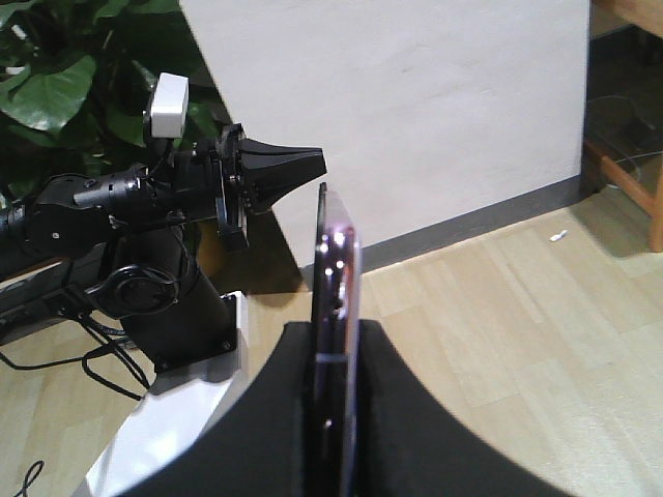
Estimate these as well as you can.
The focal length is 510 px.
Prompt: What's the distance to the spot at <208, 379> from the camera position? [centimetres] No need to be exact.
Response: 54 cm

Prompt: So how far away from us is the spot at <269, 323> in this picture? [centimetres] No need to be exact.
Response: 159 cm

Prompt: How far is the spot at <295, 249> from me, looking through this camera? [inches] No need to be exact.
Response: 60 in

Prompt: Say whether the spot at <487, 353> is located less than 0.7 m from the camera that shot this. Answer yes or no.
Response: No

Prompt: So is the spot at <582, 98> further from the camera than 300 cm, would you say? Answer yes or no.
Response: No

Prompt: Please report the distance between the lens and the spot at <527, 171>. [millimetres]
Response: 1492 mm

